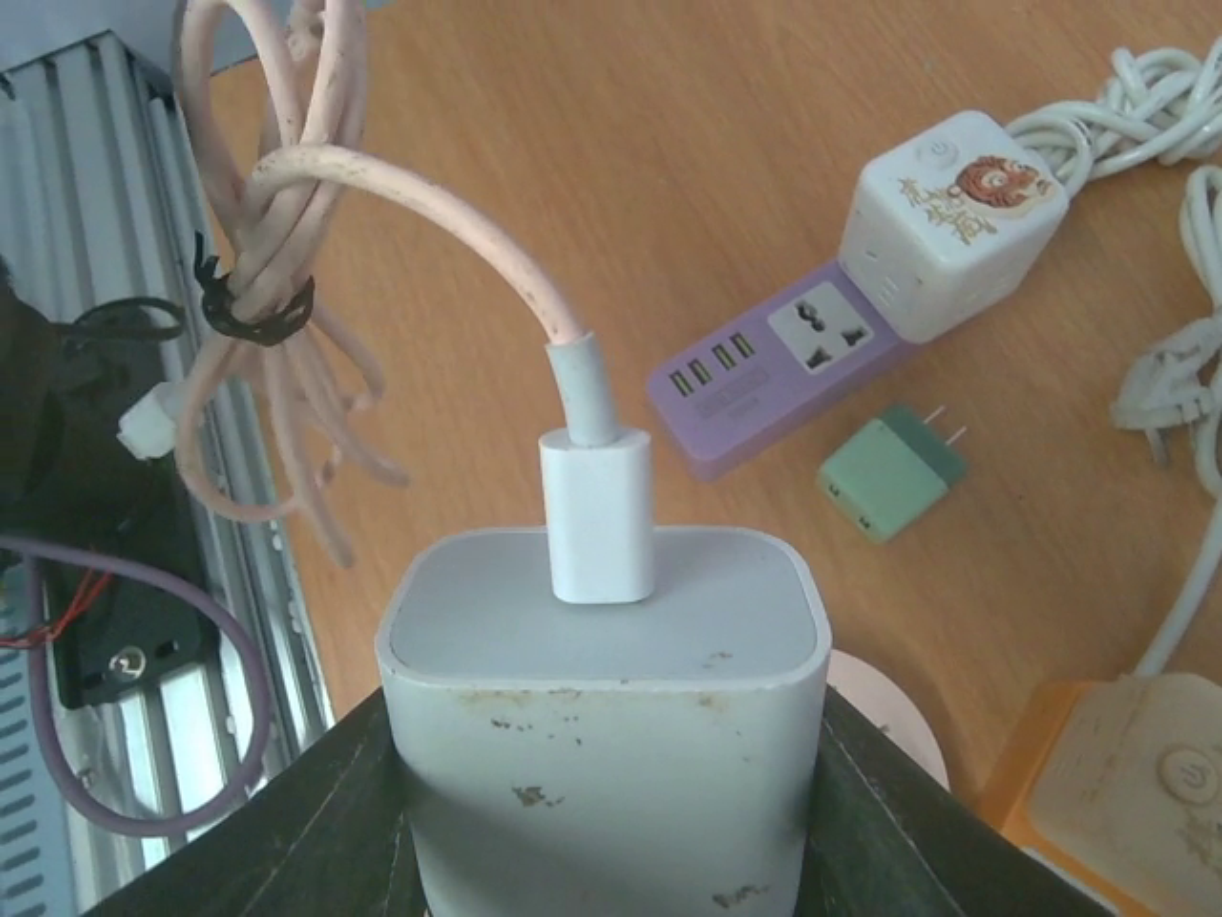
Q: which one is shorter in length in real life, the white charger plug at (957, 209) or the green adapter?
A: green adapter
Q: Please state how far the white charger plug at (957, 209) has to travel left/right, up/down and forward/back, in directions relative to the camera, to get to the green adapter at (884, 478). Give it in centimeters. Positive means right and down and forward.
A: -1.2, 9.6, 3.8
